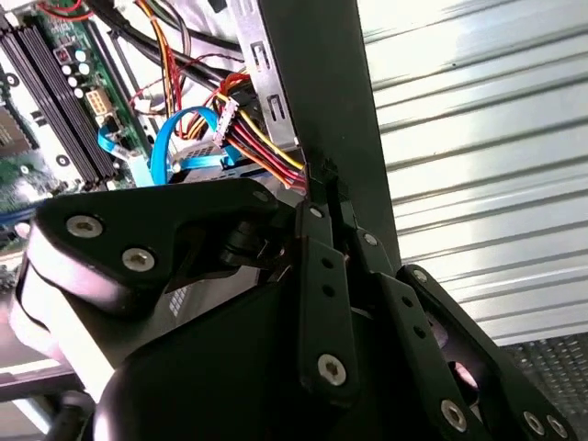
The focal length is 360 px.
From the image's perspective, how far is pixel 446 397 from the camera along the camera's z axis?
7.0 centimetres

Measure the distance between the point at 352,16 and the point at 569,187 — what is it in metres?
0.354

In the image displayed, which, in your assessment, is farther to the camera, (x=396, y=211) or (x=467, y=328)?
(x=396, y=211)

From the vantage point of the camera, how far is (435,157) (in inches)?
14.12

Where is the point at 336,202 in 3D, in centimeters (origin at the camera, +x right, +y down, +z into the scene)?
(1.7, -0.6, 13.7)

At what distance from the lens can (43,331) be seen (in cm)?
8.4

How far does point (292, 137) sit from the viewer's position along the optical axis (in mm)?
170

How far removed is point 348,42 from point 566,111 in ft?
0.978

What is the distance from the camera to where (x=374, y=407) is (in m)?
0.070

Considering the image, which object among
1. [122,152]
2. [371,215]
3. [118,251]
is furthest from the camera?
[122,152]

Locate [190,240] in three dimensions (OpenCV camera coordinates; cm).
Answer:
(-2.8, 0.6, 9.8)

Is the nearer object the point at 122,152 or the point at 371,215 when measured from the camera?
the point at 371,215

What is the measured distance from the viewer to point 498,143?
34.9 centimetres

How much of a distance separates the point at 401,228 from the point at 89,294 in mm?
369

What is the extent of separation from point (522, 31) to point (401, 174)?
0.503 feet

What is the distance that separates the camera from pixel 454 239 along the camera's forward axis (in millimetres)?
408

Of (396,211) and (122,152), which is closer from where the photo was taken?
(122,152)

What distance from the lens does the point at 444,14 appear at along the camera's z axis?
291 millimetres

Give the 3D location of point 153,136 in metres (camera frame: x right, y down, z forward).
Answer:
(-0.130, -0.077, 0.339)

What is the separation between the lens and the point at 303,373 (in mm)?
61

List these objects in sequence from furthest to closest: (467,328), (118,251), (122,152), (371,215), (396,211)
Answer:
1. (396,211)
2. (122,152)
3. (371,215)
4. (467,328)
5. (118,251)

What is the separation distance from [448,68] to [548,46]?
0.083 meters

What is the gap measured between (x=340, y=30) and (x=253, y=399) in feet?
0.445
